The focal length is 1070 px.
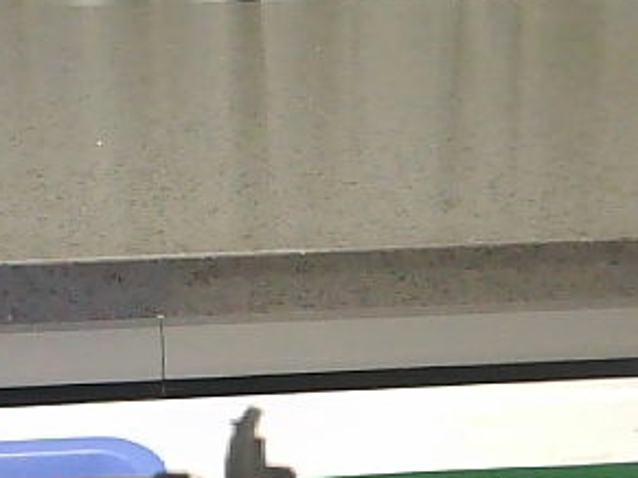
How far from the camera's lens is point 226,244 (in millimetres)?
605

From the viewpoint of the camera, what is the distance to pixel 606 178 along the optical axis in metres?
0.698

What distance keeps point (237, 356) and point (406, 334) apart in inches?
3.94

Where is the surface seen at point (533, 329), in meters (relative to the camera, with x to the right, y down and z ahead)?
(0.126, 0.054, 0.646)

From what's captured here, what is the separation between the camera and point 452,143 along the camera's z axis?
76.6cm

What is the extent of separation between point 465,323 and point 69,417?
0.781 ft

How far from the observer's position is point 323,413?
0.623 metres

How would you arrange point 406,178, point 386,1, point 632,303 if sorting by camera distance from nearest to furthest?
point 632,303, point 406,178, point 386,1

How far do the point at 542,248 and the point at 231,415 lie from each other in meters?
0.199

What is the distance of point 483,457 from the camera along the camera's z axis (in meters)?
0.588

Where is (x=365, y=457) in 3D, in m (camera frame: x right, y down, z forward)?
(0.025, 0.119, 0.586)

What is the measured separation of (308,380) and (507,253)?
0.139 meters

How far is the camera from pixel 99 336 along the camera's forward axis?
1.997 ft

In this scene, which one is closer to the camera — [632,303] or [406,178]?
[632,303]

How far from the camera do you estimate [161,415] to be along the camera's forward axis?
2.001ft

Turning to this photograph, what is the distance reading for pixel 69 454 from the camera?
52.5 cm

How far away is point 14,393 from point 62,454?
11.2cm

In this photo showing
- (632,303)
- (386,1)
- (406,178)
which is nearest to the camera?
(632,303)

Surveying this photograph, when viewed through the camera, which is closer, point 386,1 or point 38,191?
point 38,191

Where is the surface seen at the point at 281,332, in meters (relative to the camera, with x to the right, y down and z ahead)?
(-0.022, 0.054, 0.625)

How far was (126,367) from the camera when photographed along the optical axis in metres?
0.622

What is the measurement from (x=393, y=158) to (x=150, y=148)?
0.170 meters

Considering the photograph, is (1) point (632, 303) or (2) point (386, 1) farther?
(2) point (386, 1)
